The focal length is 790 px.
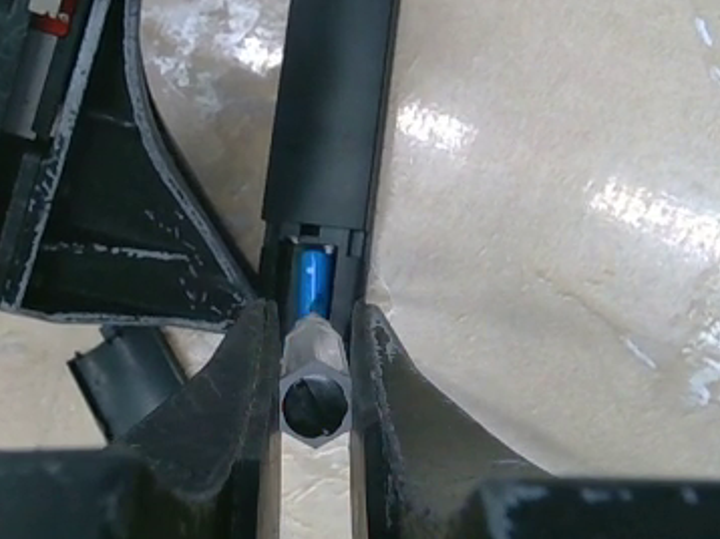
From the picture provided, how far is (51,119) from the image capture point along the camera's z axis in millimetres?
201

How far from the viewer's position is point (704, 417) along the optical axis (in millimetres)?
234

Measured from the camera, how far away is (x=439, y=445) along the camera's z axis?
8.2 centimetres

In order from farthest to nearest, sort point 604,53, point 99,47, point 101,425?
point 101,425 > point 604,53 > point 99,47

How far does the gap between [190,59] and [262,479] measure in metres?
0.246

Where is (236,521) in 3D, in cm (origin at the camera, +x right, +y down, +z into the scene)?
(-1.0, 2.1, 6.7)

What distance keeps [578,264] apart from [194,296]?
0.393ft

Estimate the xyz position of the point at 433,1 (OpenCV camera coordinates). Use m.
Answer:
(0.025, -0.092, 0.269)

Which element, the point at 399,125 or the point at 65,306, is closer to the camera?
the point at 65,306

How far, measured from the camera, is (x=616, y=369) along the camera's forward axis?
0.243m

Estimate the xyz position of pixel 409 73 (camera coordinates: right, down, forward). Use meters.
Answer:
(0.017, -0.067, 0.270)

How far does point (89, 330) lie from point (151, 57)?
0.362 ft

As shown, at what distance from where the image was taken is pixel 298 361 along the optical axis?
13.2cm

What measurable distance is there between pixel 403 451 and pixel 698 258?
184mm

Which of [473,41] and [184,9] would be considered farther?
[184,9]

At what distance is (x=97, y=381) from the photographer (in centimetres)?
29.6

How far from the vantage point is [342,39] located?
0.867 feet

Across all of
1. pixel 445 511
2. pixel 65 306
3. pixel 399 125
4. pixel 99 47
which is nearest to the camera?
pixel 445 511

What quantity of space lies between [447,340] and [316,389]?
0.138m

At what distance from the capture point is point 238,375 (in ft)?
0.344

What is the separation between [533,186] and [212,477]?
200 millimetres

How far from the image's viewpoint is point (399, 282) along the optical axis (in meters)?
0.267

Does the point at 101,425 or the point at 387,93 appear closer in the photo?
the point at 387,93
